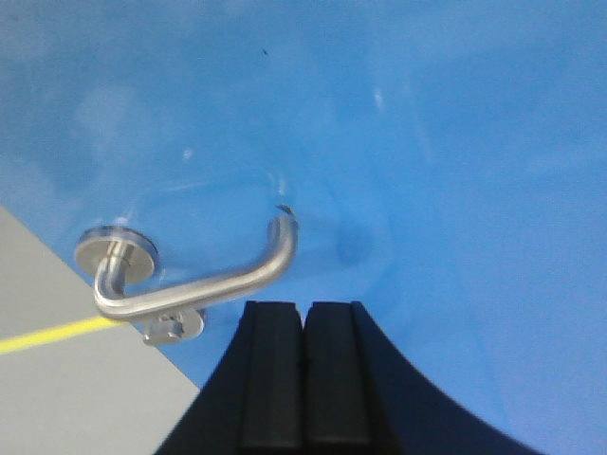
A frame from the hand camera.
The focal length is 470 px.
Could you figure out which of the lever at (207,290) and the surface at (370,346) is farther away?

It would be the lever at (207,290).

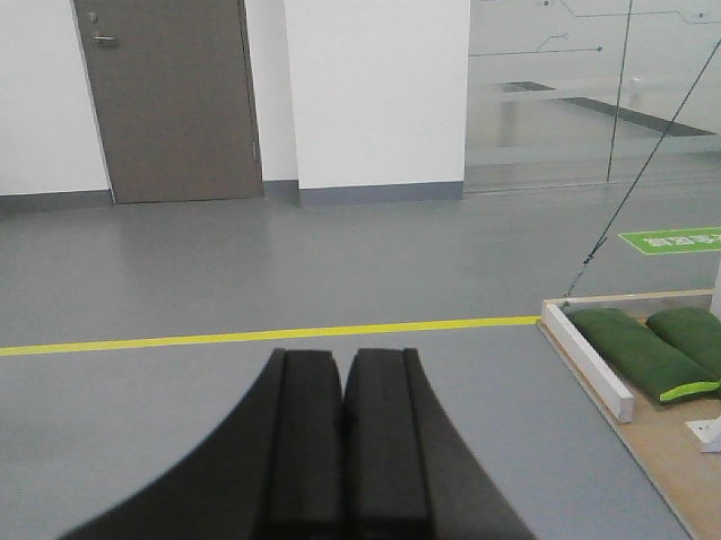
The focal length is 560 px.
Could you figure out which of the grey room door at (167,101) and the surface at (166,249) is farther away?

It would be the grey room door at (167,101).

